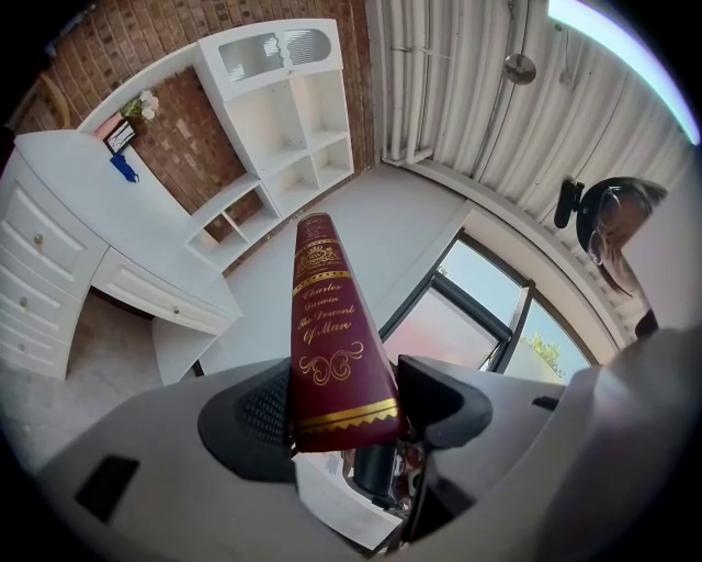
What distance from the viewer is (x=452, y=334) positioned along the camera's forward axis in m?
1.92

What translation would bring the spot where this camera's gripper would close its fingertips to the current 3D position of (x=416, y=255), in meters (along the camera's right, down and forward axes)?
(0.561, -0.266, 1.252)

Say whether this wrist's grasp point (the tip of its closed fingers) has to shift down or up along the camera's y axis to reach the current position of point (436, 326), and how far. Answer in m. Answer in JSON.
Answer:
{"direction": "down", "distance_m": 0.549}

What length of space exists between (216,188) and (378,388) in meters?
1.47

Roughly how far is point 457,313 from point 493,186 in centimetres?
160.6

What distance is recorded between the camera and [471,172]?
4.526 feet

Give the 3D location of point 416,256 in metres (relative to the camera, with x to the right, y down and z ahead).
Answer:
(0.567, -0.202, 1.358)

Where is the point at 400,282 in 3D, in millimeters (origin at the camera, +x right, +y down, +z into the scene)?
(396, 22, 1260)

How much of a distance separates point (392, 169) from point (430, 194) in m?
0.56

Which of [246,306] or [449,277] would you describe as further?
[449,277]

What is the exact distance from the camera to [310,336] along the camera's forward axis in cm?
8.5

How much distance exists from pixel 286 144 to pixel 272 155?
0.14 metres

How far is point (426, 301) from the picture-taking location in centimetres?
203.1

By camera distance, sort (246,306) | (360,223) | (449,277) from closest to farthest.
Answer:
(246,306) → (360,223) → (449,277)

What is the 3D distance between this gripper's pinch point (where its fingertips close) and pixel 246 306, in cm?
134.5

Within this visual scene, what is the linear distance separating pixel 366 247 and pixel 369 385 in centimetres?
133.5

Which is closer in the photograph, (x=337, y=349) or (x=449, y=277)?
(x=337, y=349)

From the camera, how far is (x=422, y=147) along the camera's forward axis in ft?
4.91

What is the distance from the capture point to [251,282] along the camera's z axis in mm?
1237

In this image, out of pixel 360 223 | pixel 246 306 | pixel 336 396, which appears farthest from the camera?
pixel 360 223

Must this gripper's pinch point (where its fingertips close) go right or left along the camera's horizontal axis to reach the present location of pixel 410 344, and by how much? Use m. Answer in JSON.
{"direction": "right", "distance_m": 0.740}

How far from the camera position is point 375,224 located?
4.748ft

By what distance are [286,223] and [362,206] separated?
724 millimetres

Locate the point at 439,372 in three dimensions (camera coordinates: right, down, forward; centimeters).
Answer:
(3.7, 3.9, 5.9)

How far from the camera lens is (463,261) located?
1.97 m

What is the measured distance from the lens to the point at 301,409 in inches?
2.59

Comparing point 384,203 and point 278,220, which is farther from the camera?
point 384,203
